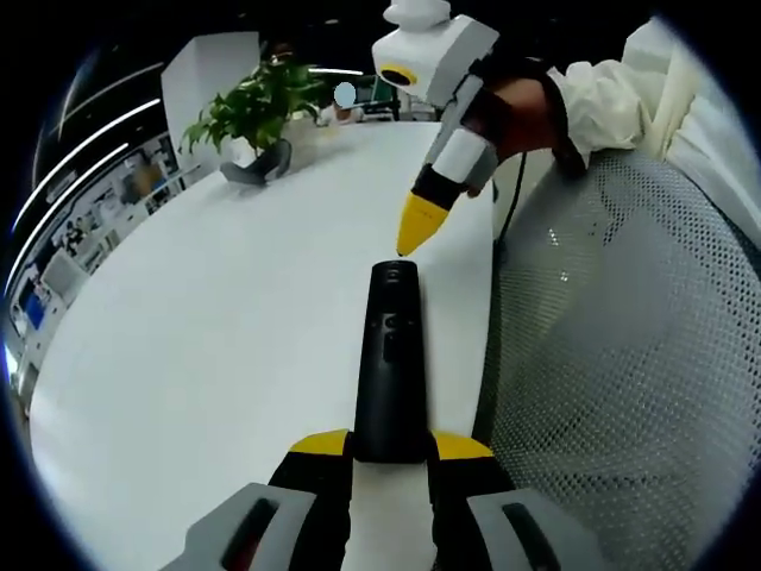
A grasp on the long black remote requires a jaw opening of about 3.4 cm.
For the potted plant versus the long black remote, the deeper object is the potted plant.
